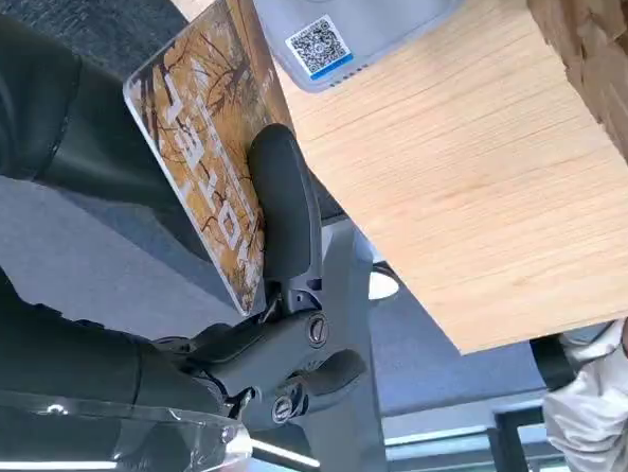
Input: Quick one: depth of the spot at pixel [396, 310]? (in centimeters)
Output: Maybe 210.8 centimeters.
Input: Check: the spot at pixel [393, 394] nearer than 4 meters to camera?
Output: Yes.
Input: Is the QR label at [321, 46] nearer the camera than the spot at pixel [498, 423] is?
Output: Yes.
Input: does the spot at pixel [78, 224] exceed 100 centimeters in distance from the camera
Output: Yes.
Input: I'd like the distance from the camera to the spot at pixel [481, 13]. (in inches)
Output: I'd estimate 9.2 inches.
